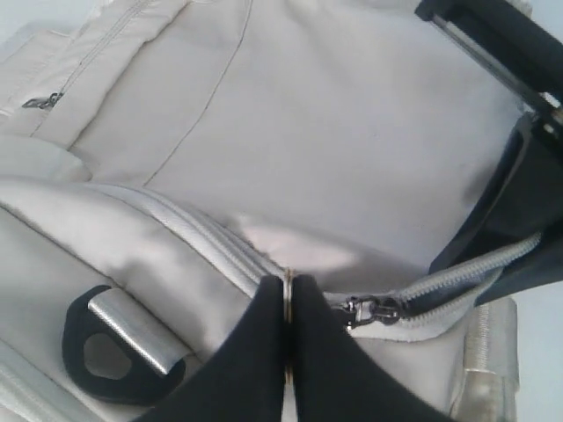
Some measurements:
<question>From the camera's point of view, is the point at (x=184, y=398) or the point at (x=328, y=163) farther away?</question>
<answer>Of the two, the point at (x=328, y=163) and the point at (x=184, y=398), the farther is the point at (x=328, y=163).</answer>
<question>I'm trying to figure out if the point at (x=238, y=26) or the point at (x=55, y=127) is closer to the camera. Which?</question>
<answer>In the depth comparison of the point at (x=238, y=26) and the point at (x=55, y=127), the closer one is the point at (x=55, y=127).</answer>
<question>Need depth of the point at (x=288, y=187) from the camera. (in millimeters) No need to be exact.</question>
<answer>In this image, the depth of the point at (x=288, y=187) is roughly 305 millimetres.</answer>
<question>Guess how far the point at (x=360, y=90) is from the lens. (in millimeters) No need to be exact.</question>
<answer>The depth at the point at (x=360, y=90) is 357 millimetres.</answer>
